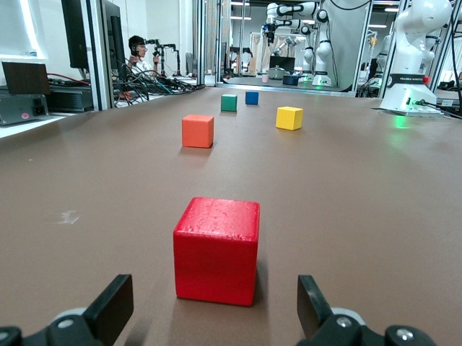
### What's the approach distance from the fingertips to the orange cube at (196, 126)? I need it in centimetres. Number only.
33.3

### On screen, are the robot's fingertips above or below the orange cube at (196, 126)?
below

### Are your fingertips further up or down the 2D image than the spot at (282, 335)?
up

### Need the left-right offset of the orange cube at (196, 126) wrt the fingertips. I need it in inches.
left: 2.1

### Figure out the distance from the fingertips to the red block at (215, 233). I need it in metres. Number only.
0.029

